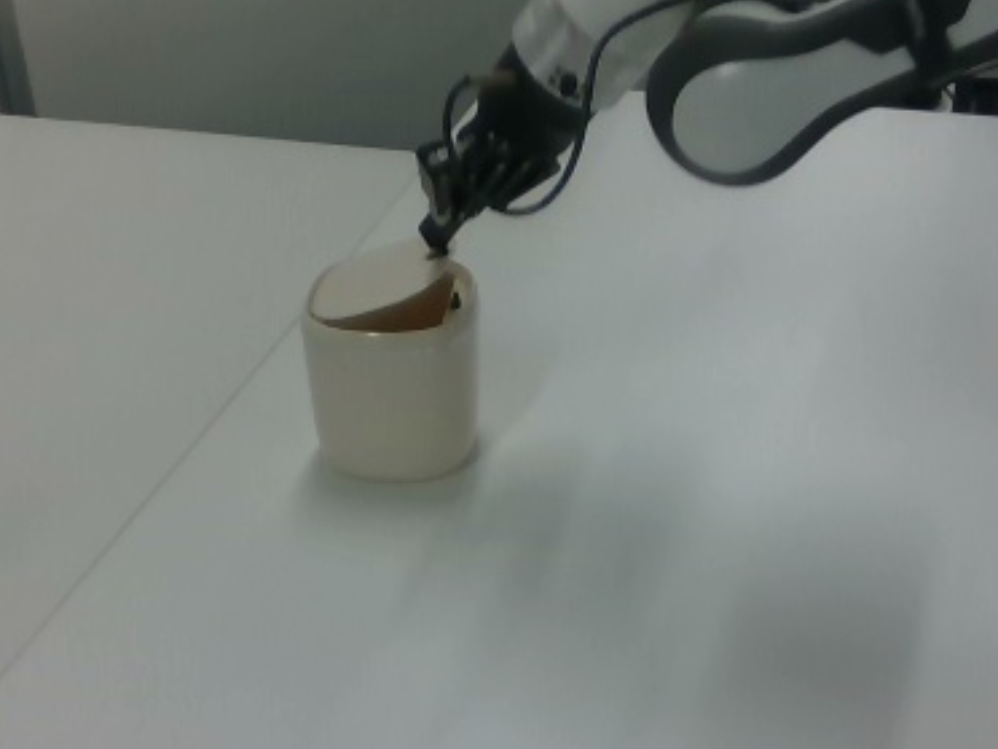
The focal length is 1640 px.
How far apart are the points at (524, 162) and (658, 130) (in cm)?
18.6
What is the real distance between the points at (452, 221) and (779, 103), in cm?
31.8
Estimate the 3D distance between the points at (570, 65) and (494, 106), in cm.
7.0
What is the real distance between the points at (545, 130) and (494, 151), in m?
0.05
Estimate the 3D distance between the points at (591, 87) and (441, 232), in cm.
18.7
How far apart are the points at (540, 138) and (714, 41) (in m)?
0.18
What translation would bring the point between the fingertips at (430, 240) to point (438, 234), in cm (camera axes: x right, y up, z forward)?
0.5, 0.1, -1.7
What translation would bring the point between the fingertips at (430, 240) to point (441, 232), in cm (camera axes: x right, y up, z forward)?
0.7, 0.2, -2.0
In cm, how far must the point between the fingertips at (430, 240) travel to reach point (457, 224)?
3.3
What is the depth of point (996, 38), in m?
0.87
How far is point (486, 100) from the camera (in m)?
1.09
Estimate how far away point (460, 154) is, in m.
1.11
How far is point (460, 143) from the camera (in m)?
1.11
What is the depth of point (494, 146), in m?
1.11
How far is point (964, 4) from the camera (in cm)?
86.4
